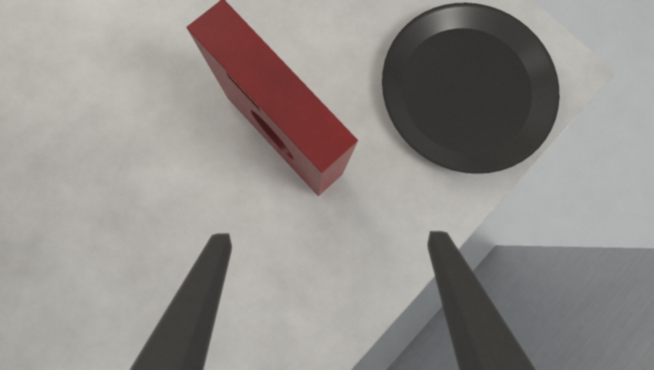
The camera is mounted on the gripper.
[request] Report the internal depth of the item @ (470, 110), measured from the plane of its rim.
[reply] 1.1 centimeters
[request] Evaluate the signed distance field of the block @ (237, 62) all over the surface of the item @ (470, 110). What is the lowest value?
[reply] 7.1 centimeters
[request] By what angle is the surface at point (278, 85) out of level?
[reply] 0 degrees
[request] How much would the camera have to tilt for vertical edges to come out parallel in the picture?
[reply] 81 degrees
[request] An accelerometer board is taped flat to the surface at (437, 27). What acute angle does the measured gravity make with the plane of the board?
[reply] 65 degrees
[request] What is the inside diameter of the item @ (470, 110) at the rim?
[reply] 18.8 centimeters
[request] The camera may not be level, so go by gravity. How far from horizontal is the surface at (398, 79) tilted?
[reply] 25 degrees
